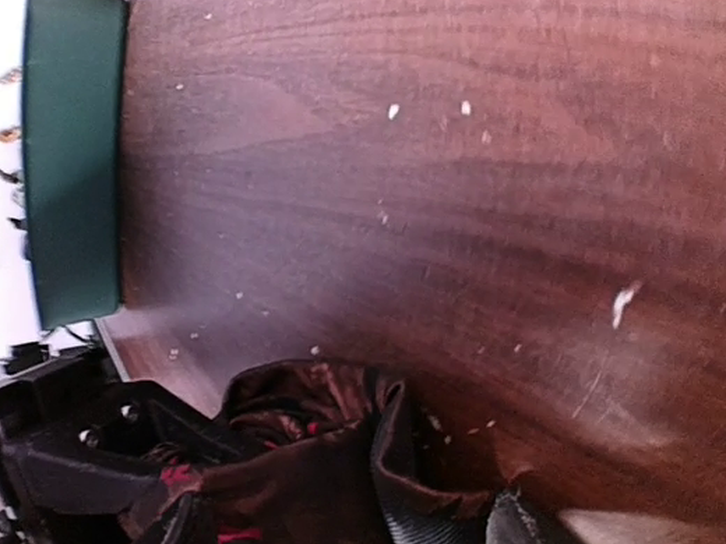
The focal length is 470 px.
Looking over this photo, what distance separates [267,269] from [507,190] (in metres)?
0.10

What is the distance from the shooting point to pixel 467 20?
0.09 m

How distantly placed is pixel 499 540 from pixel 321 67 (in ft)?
0.42

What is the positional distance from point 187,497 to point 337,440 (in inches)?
1.55

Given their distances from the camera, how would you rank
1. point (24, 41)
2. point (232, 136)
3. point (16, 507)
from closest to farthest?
point (16, 507) → point (232, 136) → point (24, 41)

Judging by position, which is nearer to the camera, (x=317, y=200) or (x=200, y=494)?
(x=200, y=494)

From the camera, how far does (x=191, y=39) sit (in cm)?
20.1

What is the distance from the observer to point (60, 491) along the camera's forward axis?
107mm

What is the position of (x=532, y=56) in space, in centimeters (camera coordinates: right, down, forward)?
(3.2, -3.9, 7.7)

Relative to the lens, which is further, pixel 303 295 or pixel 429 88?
pixel 303 295

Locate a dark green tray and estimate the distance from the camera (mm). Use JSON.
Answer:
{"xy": [70, 169], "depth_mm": 316}

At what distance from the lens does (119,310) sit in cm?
42.5

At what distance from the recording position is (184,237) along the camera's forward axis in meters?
0.23

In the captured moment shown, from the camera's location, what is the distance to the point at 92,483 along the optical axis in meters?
0.11

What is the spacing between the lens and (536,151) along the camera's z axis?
0.08 m

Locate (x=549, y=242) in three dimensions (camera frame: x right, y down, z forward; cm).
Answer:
(3.4, -0.5, 8.2)

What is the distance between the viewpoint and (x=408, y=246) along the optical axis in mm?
111

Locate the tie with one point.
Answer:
(335, 474)

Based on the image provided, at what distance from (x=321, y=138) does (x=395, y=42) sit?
0.124 ft
